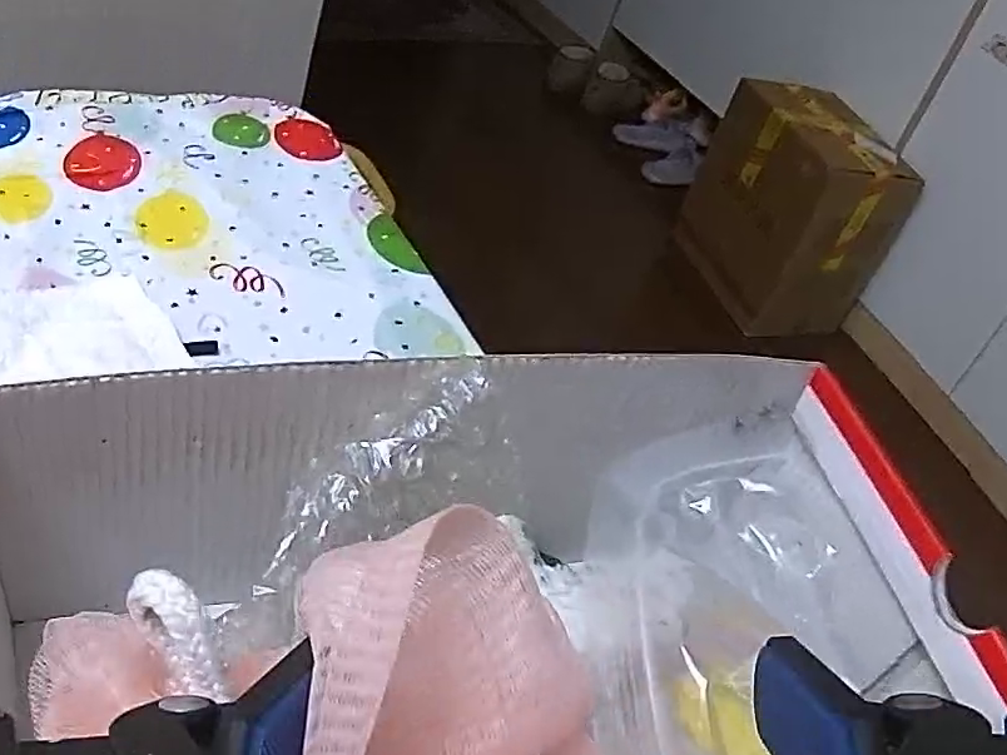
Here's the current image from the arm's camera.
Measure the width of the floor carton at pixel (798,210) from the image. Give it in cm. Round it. That'd be about 44 cm.
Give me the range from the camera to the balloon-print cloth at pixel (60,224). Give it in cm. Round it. Approximately 41 cm.
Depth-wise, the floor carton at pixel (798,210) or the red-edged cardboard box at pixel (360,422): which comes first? The red-edged cardboard box, by the look of it.
